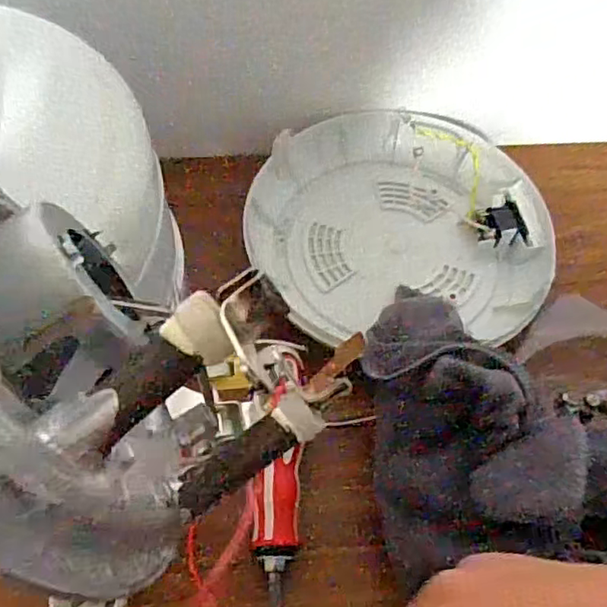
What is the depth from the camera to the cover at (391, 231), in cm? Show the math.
Opposite edges: (242, 231), (555, 232)
Real size across the line of sight ≈ 22.1 cm
Apparent size = √((555 - 242)² + (232 - 231)²) = 313 px
Focal length ≈ 590 px
Distance = focal length · real size / apparent size = 590 · 22.1 / 313 = 41.7 cm
